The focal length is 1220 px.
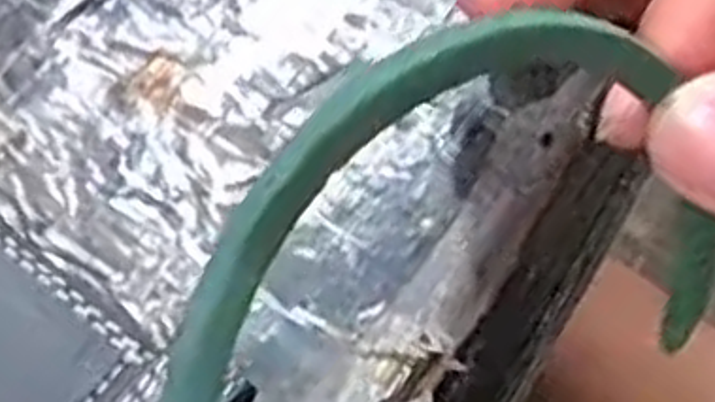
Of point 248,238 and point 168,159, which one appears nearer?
point 248,238

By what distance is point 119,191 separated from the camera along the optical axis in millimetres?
213

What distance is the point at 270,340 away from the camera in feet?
0.651

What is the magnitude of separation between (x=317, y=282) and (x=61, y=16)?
0.243ft

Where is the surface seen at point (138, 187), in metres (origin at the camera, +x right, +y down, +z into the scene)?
(-0.038, -0.002, 0.213)

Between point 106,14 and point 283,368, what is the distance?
0.261 ft

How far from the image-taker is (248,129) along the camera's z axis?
0.219 m

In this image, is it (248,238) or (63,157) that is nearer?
(248,238)

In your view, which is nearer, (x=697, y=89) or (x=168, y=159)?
(x=697, y=89)

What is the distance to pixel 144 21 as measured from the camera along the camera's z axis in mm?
230

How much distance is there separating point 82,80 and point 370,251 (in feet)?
0.208

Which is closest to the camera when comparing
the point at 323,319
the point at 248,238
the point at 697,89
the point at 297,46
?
the point at 248,238

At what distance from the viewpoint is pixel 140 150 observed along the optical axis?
217 millimetres

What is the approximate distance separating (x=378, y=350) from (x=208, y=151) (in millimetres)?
48

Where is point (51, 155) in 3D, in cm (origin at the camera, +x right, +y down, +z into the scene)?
(-5.4, -0.8, 21.5)

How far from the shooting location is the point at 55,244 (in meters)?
0.207

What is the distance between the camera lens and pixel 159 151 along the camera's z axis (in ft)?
0.711

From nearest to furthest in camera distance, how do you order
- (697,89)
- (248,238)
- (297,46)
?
(248,238) → (697,89) → (297,46)

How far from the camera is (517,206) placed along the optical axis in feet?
0.702

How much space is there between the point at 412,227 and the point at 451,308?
1.6 cm

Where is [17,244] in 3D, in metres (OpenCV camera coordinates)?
(-0.055, 0.007, 0.195)

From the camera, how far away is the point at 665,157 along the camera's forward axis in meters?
0.181

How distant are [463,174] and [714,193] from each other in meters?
0.049
